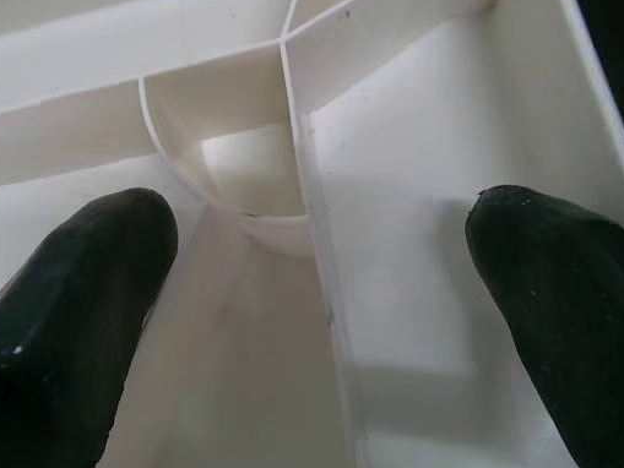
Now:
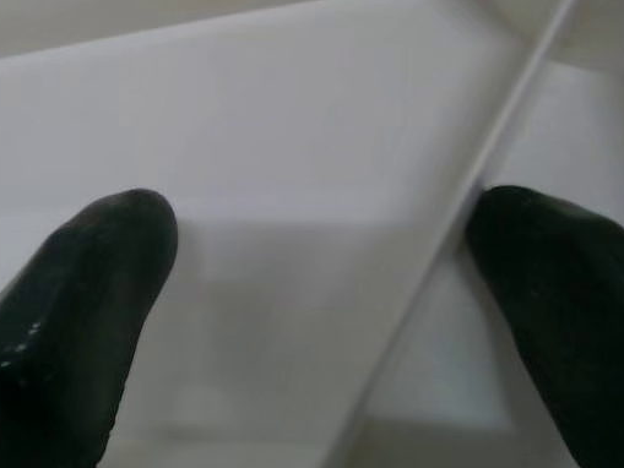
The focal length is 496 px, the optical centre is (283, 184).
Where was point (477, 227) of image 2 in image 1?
on the gripper
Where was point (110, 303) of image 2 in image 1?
on the gripper
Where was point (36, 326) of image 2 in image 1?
on the gripper
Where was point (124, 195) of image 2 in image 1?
on the gripper
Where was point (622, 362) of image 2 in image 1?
on the gripper
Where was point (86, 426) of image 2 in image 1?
on the gripper
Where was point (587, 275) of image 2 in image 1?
on the gripper
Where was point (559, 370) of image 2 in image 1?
on the gripper
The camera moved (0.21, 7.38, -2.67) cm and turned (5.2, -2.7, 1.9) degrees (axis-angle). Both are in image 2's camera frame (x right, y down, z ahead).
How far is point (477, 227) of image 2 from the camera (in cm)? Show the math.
In image 1: it moves with the camera, so can't triangulate
Depth by eye ≈ 8.9 cm
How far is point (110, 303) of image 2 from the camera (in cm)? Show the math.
In image 1: it moves with the camera, so can't triangulate
Depth by eye ≈ 7.1 cm
